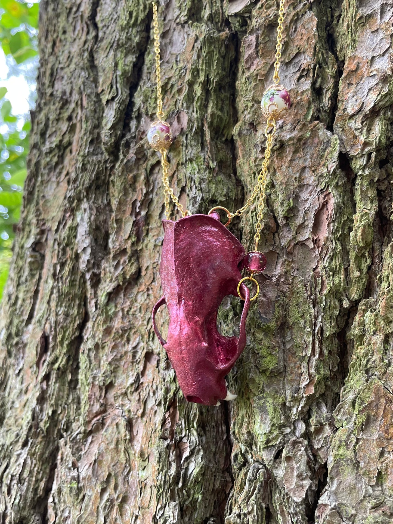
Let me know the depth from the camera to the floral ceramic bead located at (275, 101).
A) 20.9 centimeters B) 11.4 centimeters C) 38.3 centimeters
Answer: A
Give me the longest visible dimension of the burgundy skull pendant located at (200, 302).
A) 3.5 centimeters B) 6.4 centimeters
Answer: B
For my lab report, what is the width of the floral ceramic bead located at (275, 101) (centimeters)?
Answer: 1.0 centimeters
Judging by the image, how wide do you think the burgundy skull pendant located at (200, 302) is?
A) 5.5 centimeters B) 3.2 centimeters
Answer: B
